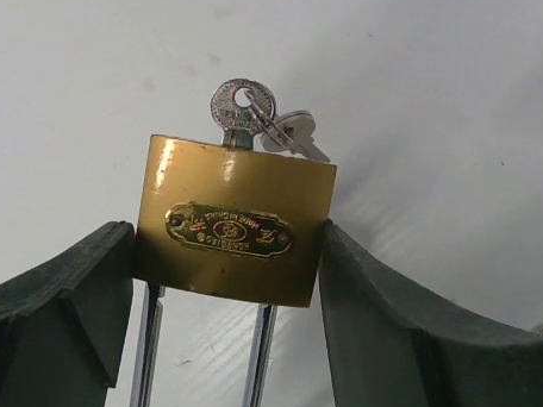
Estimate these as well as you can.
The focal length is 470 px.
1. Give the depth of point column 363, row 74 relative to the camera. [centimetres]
25.9 cm
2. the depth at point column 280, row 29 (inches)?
10.9 in
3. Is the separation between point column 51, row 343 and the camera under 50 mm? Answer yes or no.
no
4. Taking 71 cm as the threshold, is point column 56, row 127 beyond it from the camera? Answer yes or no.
no
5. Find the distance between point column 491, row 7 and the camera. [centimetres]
24.7 cm
